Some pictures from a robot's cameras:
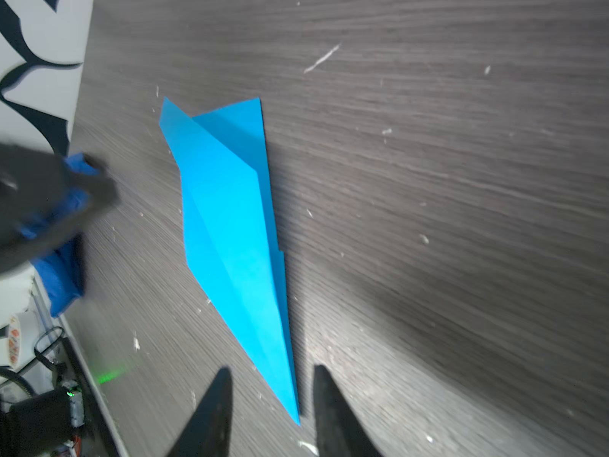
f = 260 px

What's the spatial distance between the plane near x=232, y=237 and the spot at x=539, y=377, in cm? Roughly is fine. 15 centimeters
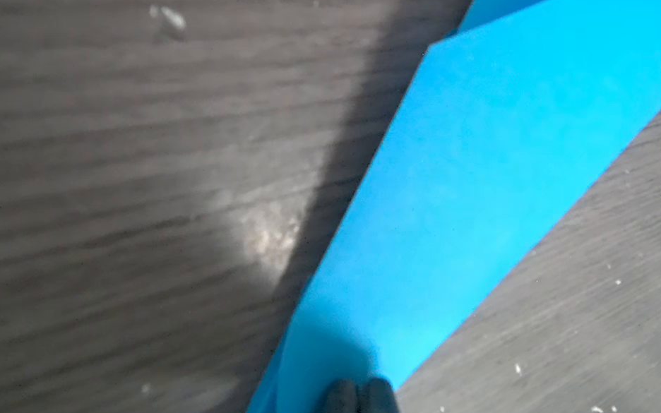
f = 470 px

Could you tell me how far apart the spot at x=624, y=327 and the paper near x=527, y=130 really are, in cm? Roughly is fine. 11 centimeters
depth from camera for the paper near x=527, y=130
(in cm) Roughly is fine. 9 centimeters
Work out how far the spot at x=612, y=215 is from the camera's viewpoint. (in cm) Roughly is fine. 13 centimeters
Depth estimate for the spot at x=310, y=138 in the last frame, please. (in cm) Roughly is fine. 8 centimeters
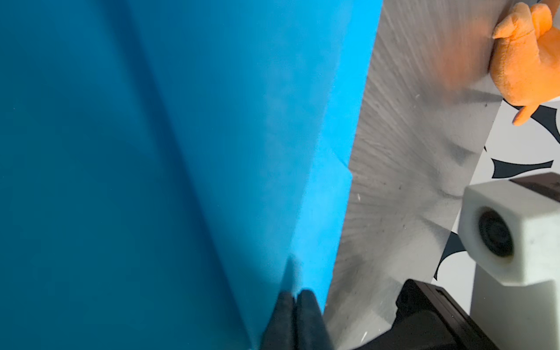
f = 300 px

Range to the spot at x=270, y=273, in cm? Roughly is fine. 9 centimeters
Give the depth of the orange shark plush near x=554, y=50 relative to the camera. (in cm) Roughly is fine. 28 centimeters
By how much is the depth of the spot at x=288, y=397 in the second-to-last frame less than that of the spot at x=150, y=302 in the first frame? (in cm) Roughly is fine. 15 centimeters
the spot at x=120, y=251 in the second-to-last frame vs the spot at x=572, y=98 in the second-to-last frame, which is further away the spot at x=572, y=98 in the second-to-last frame
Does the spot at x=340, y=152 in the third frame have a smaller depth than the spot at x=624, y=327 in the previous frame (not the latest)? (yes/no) yes
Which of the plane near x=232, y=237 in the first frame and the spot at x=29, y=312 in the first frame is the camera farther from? the spot at x=29, y=312 in the first frame
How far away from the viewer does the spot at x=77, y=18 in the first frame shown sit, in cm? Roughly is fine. 37 centimeters
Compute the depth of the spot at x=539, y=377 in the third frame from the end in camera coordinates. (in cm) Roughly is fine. 11 centimeters
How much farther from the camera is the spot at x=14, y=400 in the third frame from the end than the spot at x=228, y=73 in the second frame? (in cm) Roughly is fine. 19 centimeters
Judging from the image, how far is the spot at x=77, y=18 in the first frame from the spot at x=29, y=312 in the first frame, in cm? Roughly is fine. 49 centimeters
